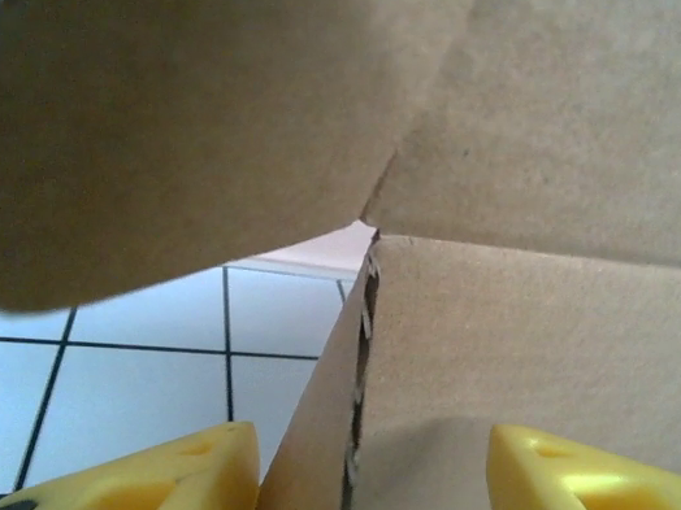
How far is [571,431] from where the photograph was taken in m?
0.120

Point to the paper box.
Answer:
(576, 336)

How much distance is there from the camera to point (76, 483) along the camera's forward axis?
0.231ft

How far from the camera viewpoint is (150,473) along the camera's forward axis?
0.242 ft

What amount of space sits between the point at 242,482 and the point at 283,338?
11.83 inches

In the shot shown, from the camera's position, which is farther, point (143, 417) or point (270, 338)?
point (270, 338)

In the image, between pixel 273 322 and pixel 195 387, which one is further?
pixel 273 322

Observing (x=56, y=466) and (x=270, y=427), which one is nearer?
(x=56, y=466)

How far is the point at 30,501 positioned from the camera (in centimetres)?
6.7

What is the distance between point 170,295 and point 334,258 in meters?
0.159

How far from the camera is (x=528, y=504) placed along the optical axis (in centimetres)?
7.2

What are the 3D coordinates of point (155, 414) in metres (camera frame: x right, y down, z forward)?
(-0.106, 0.092, 0.298)

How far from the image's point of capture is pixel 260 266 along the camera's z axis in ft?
1.463

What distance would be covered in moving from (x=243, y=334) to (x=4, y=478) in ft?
0.529

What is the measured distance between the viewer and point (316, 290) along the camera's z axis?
0.441m

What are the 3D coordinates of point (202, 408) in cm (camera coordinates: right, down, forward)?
(-8.3, 9.2, 31.1)

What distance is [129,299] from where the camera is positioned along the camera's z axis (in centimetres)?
36.8
